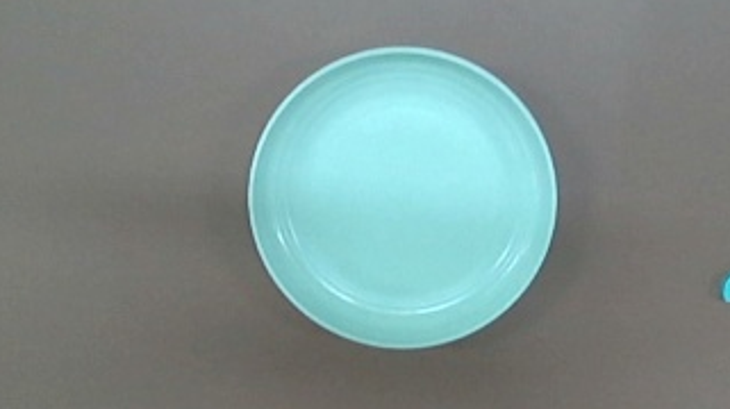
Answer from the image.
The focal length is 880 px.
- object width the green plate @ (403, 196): 20 cm.
